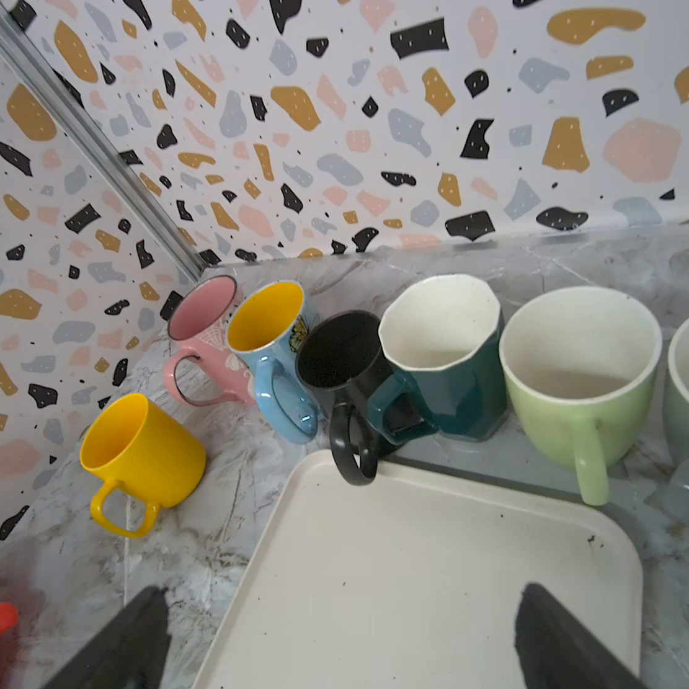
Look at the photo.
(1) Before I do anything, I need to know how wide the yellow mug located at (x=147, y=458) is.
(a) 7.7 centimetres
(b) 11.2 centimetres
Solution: b
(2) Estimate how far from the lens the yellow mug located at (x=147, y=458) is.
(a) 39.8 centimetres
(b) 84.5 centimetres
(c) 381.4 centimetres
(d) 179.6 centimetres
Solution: a
